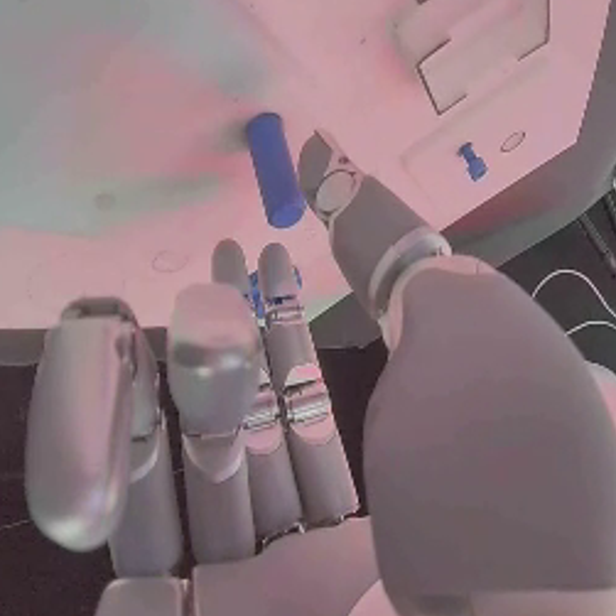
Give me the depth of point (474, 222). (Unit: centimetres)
35.4
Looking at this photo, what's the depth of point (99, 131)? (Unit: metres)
0.114
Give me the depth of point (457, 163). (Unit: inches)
8.8
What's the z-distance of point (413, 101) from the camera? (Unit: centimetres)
16.3
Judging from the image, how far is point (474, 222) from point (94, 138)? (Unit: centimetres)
37.0
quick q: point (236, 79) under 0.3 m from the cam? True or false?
True.
